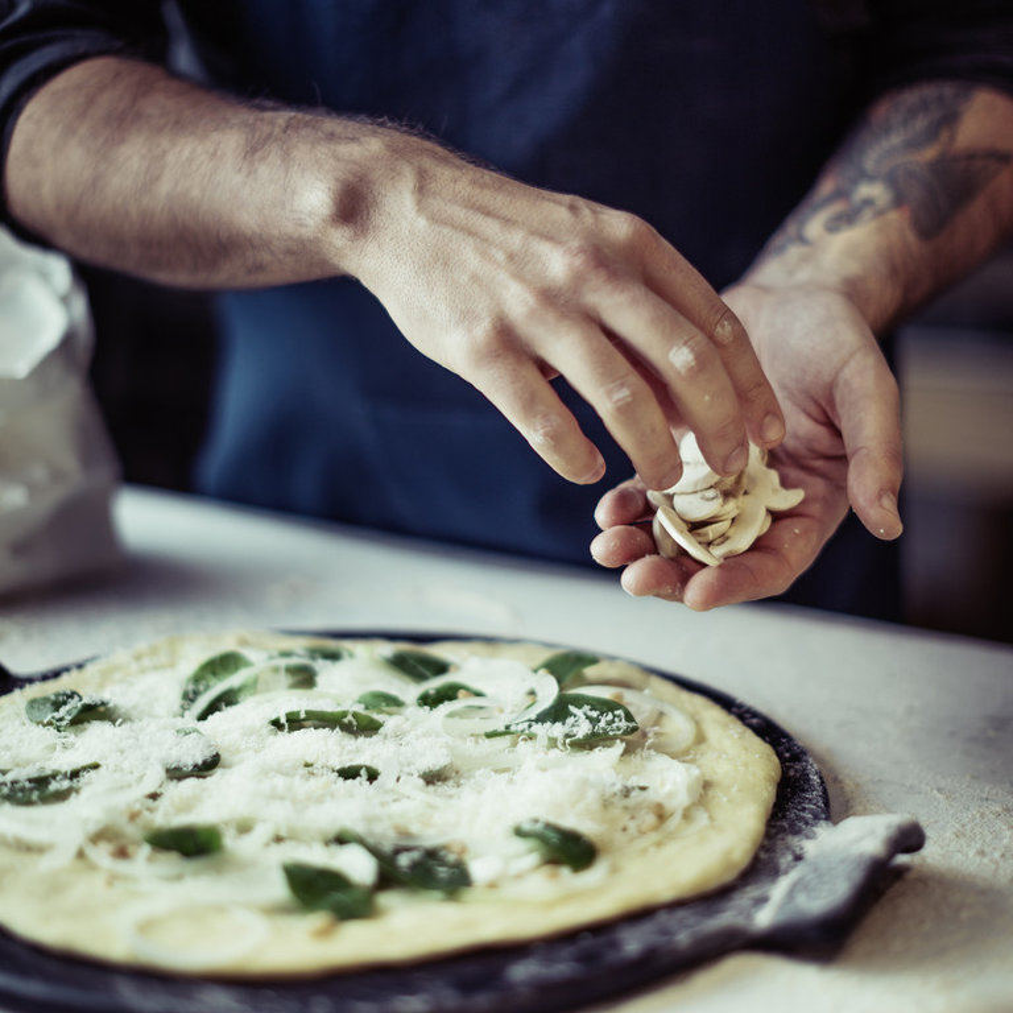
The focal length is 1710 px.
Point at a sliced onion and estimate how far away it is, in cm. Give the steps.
Position in the image: (201, 951)
Edges: (123, 935), (269, 933)
Apparent span = sqrt((269 - 123)^2 + (935 - 933)^2) = 146 px
Real span: about 5.5 cm
Depth = focal length * real span / apparent span = 1710 * 5.5 / 146 = 64.4 cm
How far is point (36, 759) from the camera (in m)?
0.763
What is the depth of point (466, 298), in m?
0.721
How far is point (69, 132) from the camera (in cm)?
94.3
